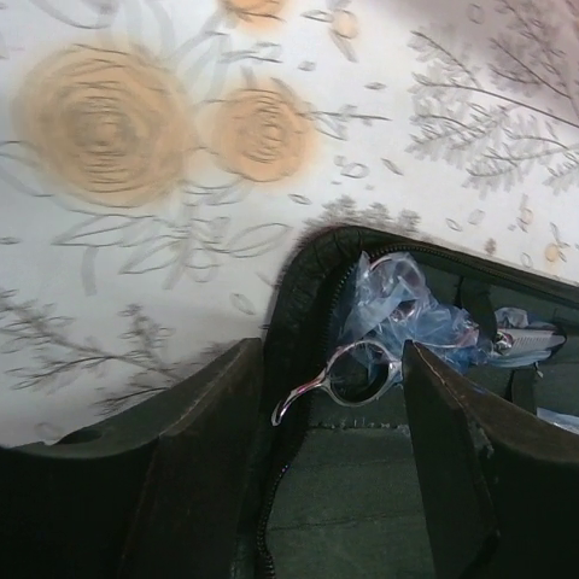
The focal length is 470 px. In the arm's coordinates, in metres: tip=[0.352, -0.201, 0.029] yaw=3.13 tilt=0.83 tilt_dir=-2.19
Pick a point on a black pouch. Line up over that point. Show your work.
Black pouch: pixel (333, 507)
Spot straight below the gripper: (315, 342)
Gap right in the picture ≈ 0.010 m
Gap up in the picture ≈ -0.069 m
Picture right, in the arm's axes = (cos(yaw), sin(yaw)) = (cos(3.13), sin(3.13)) = (-1.000, 0.012)
Picture up, in the arm's axes = (-sin(yaw), cos(yaw)) = (-0.012, -1.000)
Move = gap right · picture right + gap up · picture up = 0.010 · (-1.000, 0.012) + (-0.069) · (-0.012, -1.000) = (-0.009, 0.069) m
Goal = tip + move = (0.352, -0.201) + (-0.009, 0.069) = (0.343, -0.132) m
Distance to move = √((-0.009)² + 0.069²) = 0.070 m
Lined up before moving (within 0.02 m)? 0.070 ≥ 0.02, so no
